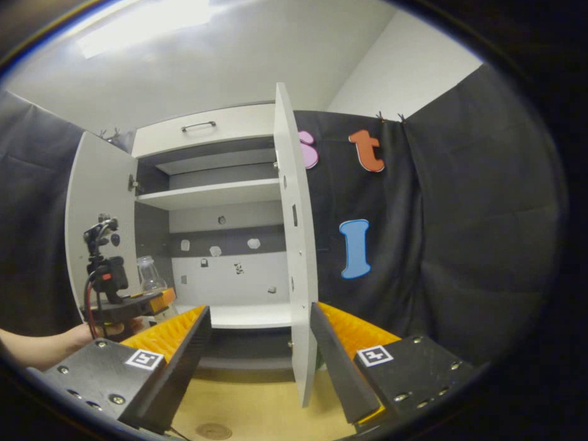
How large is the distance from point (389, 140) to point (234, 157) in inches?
35.50

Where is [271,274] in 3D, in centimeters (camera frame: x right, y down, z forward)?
(-8.5, 25.3, 79.4)

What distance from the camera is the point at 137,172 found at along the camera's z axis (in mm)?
507

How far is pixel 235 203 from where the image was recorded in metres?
0.79

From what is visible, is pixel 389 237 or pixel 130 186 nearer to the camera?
pixel 130 186

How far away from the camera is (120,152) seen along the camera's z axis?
40.0 centimetres

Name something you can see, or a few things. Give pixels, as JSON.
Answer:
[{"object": "round wooden coaster", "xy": [213, 431]}, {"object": "wooden tabletop", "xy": [257, 407]}, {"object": "bottle", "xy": [149, 275]}]

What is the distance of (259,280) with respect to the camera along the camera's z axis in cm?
78.6

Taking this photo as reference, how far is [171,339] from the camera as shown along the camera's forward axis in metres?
0.08

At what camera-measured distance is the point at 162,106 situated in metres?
1.70

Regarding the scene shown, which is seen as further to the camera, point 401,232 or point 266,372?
point 401,232

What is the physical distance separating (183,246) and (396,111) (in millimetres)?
1737

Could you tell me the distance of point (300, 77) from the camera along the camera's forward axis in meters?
1.83

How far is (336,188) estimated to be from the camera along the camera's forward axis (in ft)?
3.10

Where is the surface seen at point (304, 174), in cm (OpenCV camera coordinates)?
(1.7, -7.7, 29.2)

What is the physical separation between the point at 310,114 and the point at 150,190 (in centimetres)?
92.2

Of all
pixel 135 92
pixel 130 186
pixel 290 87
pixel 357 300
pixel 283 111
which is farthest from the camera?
pixel 290 87

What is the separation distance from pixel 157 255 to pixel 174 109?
92.24 inches
